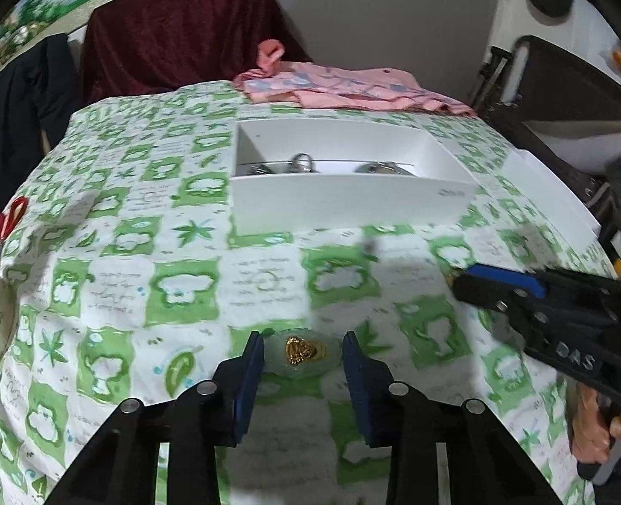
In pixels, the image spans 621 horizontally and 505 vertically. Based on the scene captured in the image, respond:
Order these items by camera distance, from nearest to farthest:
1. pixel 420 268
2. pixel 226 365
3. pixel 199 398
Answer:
1. pixel 199 398
2. pixel 226 365
3. pixel 420 268

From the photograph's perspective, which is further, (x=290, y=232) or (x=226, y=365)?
(x=290, y=232)

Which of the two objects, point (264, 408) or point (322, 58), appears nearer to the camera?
point (264, 408)

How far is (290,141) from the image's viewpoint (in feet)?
0.726

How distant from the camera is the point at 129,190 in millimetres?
195

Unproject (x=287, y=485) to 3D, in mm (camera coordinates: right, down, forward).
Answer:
(-9, 96, 77)

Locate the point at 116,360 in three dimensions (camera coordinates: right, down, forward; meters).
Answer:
(-0.102, 0.055, 0.102)

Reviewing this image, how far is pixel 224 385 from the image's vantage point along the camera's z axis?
0.076 m

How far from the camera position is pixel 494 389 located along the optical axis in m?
0.110

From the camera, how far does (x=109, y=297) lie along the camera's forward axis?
0.124m

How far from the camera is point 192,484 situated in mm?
36

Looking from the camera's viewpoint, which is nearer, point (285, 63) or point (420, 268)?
point (420, 268)

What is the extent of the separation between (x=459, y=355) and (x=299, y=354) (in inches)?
3.59

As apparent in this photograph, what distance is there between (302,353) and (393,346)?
0.048 meters

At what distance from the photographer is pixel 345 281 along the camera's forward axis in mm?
153

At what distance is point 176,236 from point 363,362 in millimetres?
142

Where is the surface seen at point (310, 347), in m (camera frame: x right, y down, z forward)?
(0.000, 0.046, 0.123)

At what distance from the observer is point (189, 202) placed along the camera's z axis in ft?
0.611

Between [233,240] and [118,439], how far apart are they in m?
0.135

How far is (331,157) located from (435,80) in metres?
0.794

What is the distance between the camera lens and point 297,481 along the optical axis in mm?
79

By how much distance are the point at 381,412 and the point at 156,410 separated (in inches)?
2.86

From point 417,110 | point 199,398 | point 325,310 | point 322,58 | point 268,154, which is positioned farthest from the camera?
point 322,58
